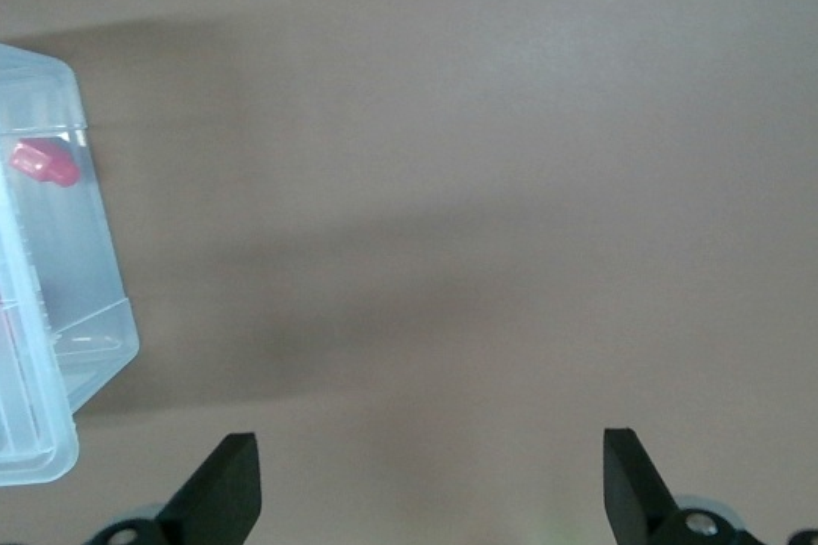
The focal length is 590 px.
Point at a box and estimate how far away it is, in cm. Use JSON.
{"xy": [65, 289], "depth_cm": 59.9}
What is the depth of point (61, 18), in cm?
59.3
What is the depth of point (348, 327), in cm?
64.7
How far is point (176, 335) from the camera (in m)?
0.656
